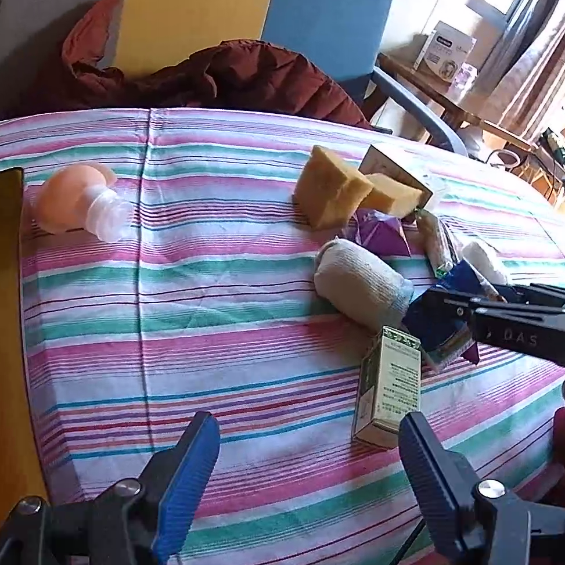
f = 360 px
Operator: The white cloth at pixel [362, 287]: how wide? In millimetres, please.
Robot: It measures about 48 millimetres.
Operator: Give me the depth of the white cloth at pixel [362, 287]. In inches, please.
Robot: Its depth is about 9.5 inches.
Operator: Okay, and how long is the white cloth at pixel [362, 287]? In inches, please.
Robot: My estimate is 3.0 inches.
